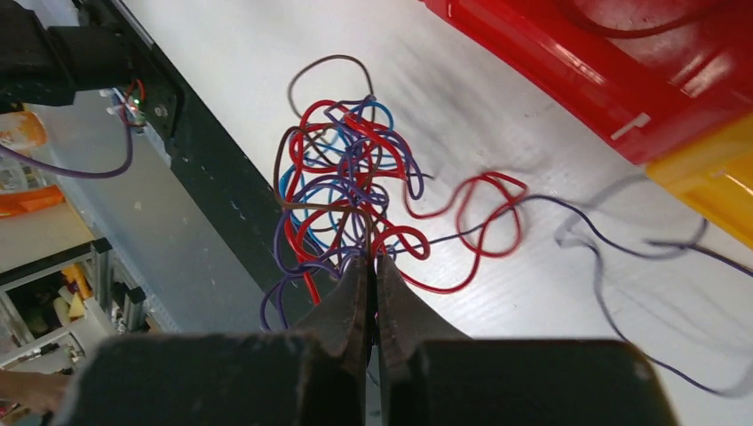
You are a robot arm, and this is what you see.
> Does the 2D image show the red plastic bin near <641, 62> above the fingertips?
yes
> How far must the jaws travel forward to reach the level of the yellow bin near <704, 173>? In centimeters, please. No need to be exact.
1
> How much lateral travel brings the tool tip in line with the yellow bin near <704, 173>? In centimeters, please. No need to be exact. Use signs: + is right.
11
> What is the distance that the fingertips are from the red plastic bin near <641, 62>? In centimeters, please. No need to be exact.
14
